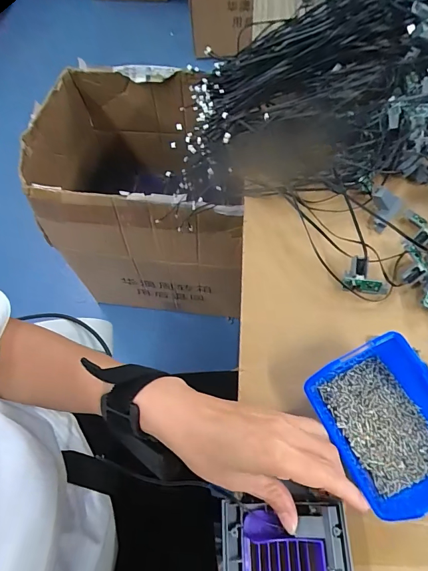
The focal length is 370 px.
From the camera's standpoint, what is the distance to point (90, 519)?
0.375 metres

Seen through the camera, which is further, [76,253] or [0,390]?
[76,253]

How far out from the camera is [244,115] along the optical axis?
1.361 feet

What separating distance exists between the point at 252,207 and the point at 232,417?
0.709ft

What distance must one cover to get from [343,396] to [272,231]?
0.166 meters

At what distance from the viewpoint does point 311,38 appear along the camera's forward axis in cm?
42.6

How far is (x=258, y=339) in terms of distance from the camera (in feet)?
1.110

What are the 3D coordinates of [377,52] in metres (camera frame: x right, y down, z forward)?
(0.171, -0.242, 0.388)

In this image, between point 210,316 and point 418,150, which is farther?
point 210,316

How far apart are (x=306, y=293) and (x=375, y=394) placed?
105 millimetres

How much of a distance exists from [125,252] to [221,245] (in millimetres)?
219

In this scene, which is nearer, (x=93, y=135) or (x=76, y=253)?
(x=76, y=253)

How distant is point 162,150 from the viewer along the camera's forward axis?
0.993 metres

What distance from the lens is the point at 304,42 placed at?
0.429 metres

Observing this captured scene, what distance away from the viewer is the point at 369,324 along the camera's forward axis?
0.339 metres

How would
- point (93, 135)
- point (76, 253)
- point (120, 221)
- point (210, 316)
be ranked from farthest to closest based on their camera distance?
point (210, 316) > point (93, 135) > point (76, 253) > point (120, 221)

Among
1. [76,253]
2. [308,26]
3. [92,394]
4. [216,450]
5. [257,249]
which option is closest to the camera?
[216,450]

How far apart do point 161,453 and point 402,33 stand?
0.473 metres

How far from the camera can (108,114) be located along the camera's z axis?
0.933 meters

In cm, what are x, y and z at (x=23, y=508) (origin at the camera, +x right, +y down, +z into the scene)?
(-16.4, 19.3, 32.1)

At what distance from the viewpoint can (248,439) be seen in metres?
0.247

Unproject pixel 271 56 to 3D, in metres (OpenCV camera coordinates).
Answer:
(0.068, -0.272, 0.442)

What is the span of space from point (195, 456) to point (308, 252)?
0.691 ft
